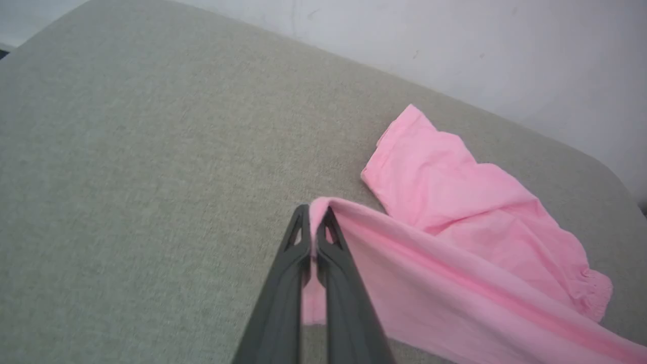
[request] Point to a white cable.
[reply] I can't spot any white cable.
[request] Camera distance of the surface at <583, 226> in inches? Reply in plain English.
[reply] It's roughly 13.6 in from the lens.
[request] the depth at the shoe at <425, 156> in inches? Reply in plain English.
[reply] I don't see any shoe in this image.
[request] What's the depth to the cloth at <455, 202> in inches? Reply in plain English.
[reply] Looks like 10.3 in.
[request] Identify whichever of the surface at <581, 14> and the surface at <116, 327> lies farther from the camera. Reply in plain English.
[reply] The surface at <581, 14> is further away.
